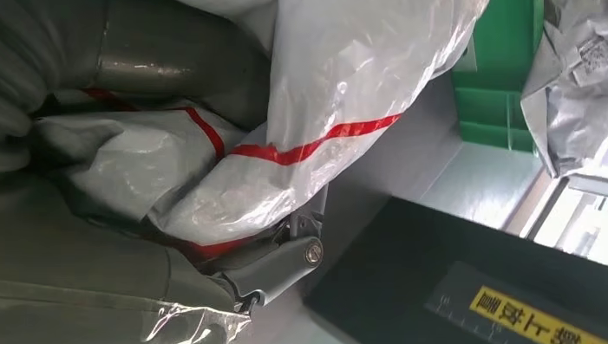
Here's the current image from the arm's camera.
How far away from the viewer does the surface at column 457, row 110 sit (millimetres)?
about 477 millimetres
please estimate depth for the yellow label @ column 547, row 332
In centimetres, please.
about 25.1 centimetres
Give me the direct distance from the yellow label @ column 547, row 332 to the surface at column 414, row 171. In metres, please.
about 0.207 metres
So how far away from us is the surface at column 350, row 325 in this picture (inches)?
about 11.7 inches
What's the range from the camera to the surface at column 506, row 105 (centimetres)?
about 42.6 centimetres
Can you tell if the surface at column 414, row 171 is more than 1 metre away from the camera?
no
